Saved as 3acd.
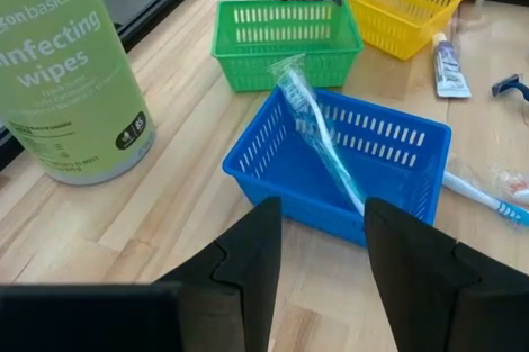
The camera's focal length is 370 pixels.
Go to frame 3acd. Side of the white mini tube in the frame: right.
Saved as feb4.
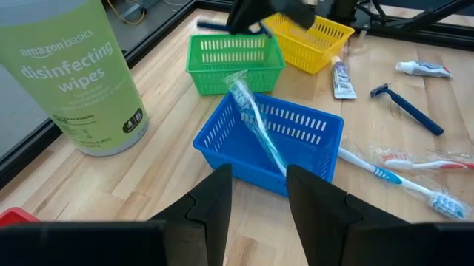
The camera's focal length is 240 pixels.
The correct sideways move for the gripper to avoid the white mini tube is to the left.
